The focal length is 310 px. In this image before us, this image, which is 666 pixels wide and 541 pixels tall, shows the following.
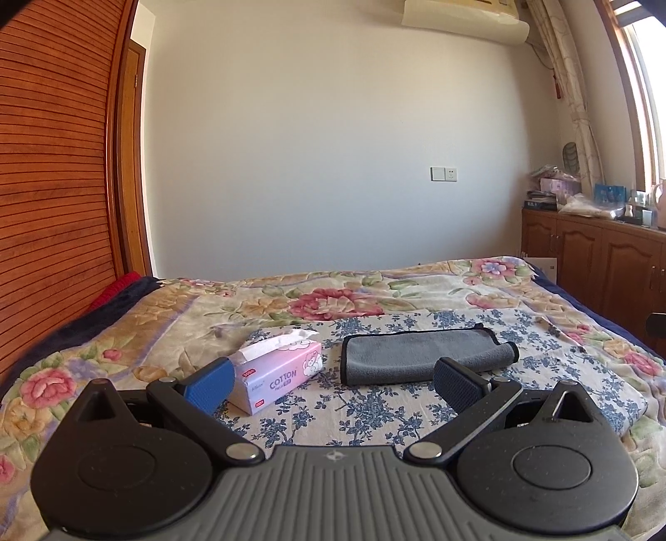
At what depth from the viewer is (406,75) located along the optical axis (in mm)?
1567

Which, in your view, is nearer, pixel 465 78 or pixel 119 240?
pixel 119 240

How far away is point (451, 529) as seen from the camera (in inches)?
1.46

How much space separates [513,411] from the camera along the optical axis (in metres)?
0.083

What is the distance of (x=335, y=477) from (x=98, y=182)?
42.83 inches

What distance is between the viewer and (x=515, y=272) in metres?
1.035

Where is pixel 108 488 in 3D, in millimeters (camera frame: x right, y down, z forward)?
(-44, 39, 38)

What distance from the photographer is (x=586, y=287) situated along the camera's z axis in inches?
48.21

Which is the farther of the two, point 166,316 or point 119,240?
point 119,240

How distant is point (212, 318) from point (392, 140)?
1.492 m

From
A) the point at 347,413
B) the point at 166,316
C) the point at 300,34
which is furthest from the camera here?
the point at 300,34

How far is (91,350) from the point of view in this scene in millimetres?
509

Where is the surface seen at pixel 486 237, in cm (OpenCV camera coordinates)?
(99.9, -33.6, 187.0)

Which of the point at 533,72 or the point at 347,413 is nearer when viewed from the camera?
the point at 347,413

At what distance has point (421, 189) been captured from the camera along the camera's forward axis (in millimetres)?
1787

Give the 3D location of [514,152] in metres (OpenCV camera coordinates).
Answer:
(1.209, -0.923, 1.696)

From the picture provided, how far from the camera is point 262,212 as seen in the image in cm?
181.9

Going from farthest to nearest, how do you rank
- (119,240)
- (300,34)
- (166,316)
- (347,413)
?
(300,34)
(119,240)
(166,316)
(347,413)

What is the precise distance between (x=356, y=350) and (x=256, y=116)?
1.669 meters

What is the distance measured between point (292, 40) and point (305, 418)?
2070 millimetres

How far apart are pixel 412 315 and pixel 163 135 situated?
1.937 metres

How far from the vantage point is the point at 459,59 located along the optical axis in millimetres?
1515

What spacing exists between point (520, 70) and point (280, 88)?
1698 millimetres
